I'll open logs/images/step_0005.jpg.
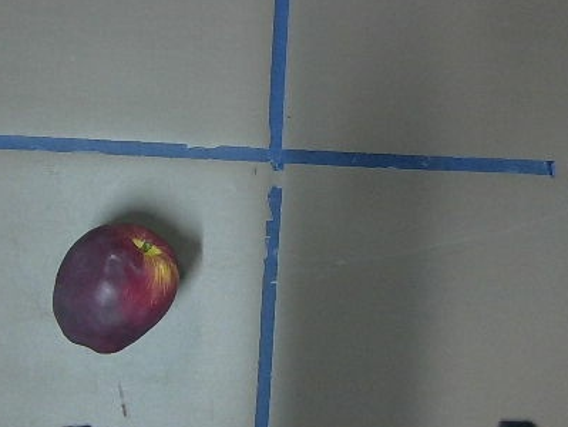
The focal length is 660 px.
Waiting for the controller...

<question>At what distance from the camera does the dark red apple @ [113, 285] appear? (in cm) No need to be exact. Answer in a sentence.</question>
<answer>I'd estimate 41 cm.</answer>
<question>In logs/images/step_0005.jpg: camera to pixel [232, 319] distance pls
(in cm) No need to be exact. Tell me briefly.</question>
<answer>Depth: 48 cm.</answer>
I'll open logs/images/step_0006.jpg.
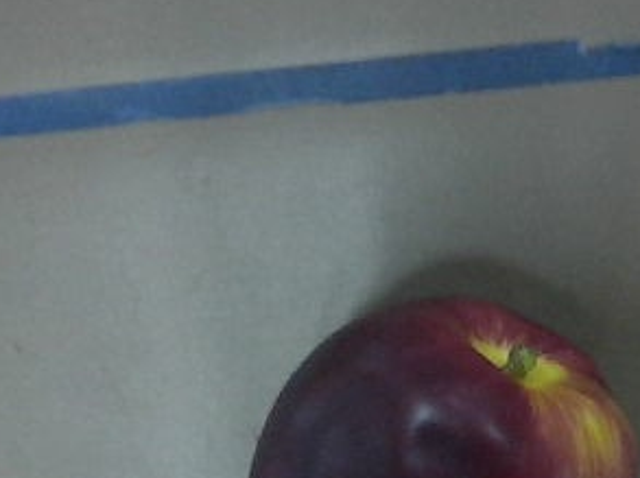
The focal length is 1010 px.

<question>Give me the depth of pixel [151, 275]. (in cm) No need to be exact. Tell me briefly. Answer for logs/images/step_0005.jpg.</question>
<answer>Somewhere near 42 cm.</answer>
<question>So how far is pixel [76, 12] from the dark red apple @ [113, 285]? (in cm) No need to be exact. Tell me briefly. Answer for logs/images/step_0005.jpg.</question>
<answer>Best guess: 19 cm.</answer>
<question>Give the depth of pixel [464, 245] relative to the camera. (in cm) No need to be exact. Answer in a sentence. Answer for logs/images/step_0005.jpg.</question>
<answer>It's about 48 cm away.</answer>
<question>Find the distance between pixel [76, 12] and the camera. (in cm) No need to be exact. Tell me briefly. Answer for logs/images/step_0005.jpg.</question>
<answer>Roughly 45 cm from the viewpoint.</answer>
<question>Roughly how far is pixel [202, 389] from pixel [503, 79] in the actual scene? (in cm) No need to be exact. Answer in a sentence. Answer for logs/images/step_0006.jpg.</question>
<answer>I'd say 11 cm.</answer>
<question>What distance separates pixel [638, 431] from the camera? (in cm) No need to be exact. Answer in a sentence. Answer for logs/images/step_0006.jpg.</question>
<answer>That's 24 cm.</answer>
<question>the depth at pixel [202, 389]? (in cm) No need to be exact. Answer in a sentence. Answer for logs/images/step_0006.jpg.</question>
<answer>It's about 26 cm away.</answer>
